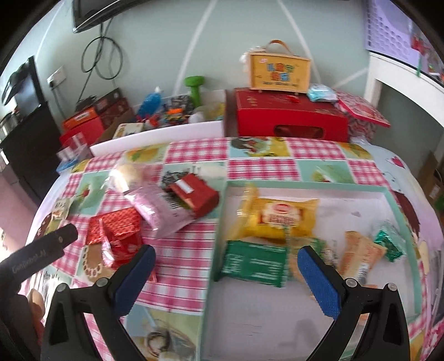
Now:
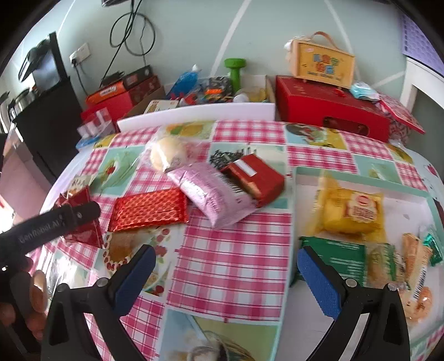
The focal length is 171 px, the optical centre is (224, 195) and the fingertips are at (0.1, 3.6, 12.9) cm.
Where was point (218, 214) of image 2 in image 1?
[158, 227]
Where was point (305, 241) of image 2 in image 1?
[230, 244]
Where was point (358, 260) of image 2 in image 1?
[280, 261]
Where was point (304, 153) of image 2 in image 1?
[244, 165]
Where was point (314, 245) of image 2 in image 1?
[238, 247]
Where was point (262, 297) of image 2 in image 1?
[196, 292]
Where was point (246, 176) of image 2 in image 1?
[184, 193]
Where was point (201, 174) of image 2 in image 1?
[147, 195]
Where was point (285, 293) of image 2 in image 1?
[208, 289]
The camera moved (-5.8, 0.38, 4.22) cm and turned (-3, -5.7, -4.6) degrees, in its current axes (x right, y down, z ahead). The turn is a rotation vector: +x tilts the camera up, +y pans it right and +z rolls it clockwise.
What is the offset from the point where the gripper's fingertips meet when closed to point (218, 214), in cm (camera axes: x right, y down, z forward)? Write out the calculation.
Same point in image 1: (158, 227)
Lens distortion: too large to triangulate
Estimated depth: about 16.3 cm
Right of the camera = (x - centre x) * depth / focal length = (218 - 224) * 16.3 / 171 = -0.6 cm
Down from the camera = (y - centre y) * depth / focal length = (214 - 195) * 16.3 / 171 = 1.8 cm
From the fingertips = (right, down, depth) - fingertips = (-0.6, 1.8, 16.3) - (0.1, 3.6, 12.9) = (-0.7, -1.8, 3.4) cm
Is that point where the fingertips would close? no
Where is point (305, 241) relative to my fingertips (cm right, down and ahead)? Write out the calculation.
Same point in image 1: (230, 244)
Lens distortion: too large to triangulate
Estimated depth: about 14.1 cm
Right of the camera: about 7.4 cm
Down from the camera: about 4.2 cm
From the fingertips = (right, down, depth) - fingertips = (7.4, 4.2, 14.1) - (0.1, 3.6, 12.9) = (7.3, 0.6, 1.2) cm
Is that point where the fingertips would close? no
